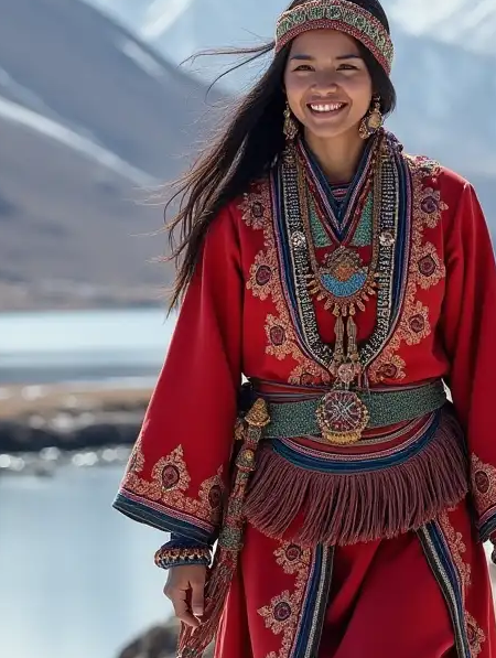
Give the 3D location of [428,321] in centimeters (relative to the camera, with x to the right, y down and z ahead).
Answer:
(39, -2, 426)

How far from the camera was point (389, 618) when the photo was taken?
13.1ft

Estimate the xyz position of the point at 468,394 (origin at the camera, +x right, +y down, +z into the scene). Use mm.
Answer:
(487, 143, 4292)

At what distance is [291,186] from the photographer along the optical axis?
4368 millimetres

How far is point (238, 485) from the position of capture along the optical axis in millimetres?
4230

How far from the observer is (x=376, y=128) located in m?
4.37

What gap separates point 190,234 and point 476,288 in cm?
66

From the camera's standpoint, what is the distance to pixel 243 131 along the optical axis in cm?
445

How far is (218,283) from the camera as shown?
4.35m

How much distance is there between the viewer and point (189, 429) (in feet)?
14.0

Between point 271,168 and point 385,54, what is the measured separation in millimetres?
361

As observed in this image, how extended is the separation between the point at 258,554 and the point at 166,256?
83cm

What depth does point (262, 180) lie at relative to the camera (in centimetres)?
442

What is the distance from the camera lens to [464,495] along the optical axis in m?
4.17

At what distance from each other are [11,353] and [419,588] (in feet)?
248

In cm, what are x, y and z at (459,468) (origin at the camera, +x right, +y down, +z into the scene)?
(45, 30, 419)

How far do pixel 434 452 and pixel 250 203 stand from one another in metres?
0.70

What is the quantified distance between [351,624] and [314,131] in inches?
43.1
